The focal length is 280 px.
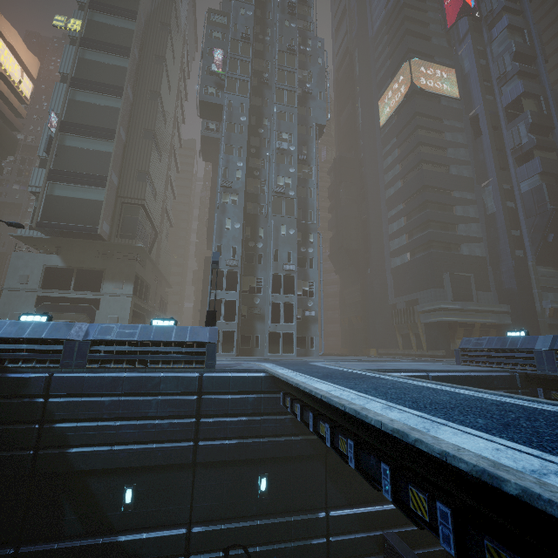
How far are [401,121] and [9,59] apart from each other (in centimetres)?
6597

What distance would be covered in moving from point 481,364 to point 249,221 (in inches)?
971

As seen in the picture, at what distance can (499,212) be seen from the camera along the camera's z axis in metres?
37.0

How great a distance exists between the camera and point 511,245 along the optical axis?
3547 centimetres

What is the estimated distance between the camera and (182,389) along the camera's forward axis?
12367 millimetres

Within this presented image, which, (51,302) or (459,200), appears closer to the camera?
(51,302)

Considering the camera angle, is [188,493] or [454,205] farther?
[454,205]

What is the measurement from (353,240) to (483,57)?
111ft

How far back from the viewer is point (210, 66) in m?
35.2

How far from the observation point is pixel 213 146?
137 feet

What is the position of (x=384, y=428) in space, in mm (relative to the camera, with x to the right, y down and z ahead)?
(1580, 2248, 4195)

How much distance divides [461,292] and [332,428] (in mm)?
35066

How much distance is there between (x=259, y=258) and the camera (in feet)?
102

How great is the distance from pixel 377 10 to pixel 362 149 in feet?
98.9

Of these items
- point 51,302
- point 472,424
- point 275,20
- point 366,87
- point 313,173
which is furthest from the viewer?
point 366,87

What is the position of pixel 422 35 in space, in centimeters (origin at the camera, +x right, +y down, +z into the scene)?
(2342, -3980, 4556)

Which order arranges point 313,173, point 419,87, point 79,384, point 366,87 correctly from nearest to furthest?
point 79,384 < point 313,173 < point 419,87 < point 366,87

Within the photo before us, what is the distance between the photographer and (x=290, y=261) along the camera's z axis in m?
30.3

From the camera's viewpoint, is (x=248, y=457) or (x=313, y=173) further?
(x=313, y=173)

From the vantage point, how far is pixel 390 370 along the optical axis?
15219 millimetres

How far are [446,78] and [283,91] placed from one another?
28.5 m

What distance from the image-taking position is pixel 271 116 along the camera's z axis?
35.3 meters

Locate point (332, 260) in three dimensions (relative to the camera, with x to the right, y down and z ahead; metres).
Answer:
(9.93, -3.47, 51.69)
